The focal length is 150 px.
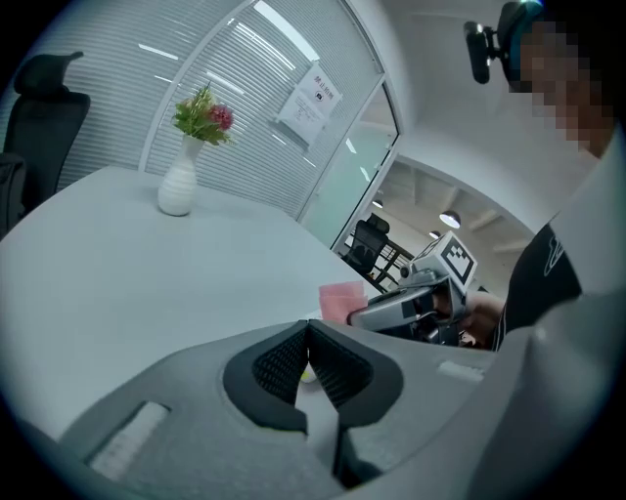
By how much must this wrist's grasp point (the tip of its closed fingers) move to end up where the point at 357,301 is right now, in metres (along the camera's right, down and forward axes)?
(0.048, 0.013, 0.061)

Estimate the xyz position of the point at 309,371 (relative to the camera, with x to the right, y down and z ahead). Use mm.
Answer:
(-2, 149, 147)

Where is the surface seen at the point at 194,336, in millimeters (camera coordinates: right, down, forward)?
(-139, 105, 132)

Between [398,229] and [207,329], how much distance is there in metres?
4.796

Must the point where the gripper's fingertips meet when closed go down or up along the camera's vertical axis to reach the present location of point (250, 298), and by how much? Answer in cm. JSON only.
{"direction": "down", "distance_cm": 3.4}

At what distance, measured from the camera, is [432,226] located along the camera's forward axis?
139.42 inches

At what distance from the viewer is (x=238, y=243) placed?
36.5cm

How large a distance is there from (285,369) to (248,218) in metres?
0.575

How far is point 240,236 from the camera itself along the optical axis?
40.3cm

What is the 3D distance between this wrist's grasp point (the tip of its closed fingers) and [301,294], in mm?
218

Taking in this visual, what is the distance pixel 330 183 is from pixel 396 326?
2179 mm

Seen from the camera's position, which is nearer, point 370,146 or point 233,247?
point 233,247

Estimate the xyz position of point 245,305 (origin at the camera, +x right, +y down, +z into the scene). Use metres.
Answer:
(-0.106, 0.093, 0.219)

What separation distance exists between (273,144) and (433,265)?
0.985 metres

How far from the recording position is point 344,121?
989 mm

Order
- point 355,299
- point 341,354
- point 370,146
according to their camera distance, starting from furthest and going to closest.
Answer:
point 370,146 > point 355,299 > point 341,354

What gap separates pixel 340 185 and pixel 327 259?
5.767 feet

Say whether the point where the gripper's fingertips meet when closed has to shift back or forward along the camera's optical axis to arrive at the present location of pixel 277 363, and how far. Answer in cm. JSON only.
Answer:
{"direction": "back", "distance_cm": 4.4}

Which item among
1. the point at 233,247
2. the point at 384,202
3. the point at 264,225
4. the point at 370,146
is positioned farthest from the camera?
the point at 384,202

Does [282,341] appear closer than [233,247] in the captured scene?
Yes

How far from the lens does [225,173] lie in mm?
694

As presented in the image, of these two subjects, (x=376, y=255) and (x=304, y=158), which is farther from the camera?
(x=376, y=255)

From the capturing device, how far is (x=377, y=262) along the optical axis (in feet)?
6.848

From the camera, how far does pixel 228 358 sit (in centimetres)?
4.9

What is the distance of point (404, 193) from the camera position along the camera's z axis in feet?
11.805

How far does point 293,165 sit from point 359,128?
1.693 metres

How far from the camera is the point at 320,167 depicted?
1.134 meters
